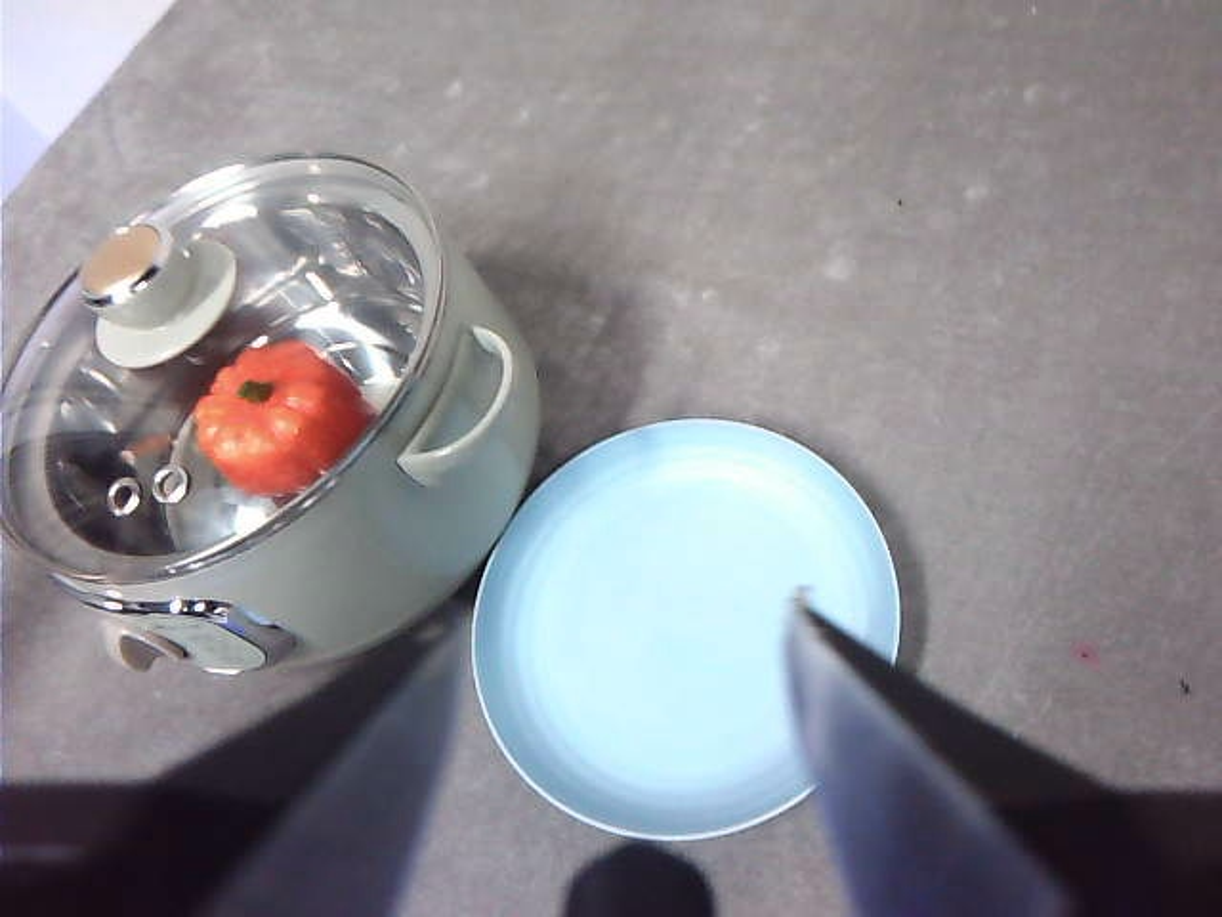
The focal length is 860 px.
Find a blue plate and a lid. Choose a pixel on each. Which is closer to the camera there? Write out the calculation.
Blue plate: at (638, 583), depth ~ 42.9 cm
Lid: at (316, 253), depth ~ 47.3 cm
Comparison: 42.9 < 47.3
Closer to the camera: blue plate
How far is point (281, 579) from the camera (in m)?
0.360
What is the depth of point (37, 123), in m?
0.822
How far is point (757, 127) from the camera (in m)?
0.562
